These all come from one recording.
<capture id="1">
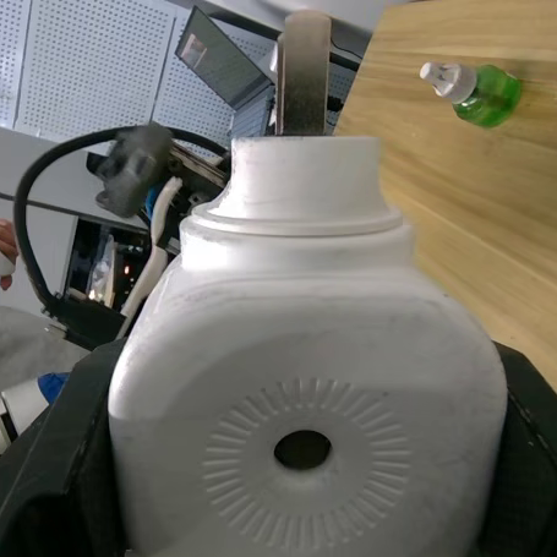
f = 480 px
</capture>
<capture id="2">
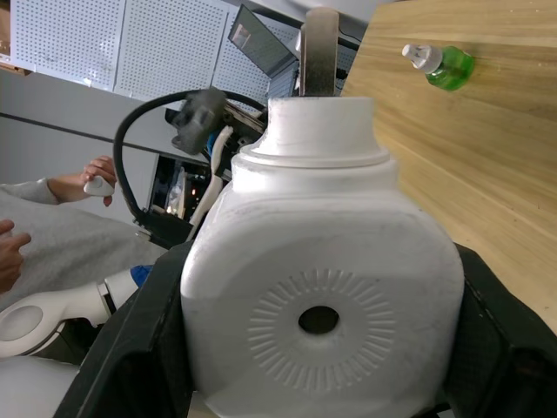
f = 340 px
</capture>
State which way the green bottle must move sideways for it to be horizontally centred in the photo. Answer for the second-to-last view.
left
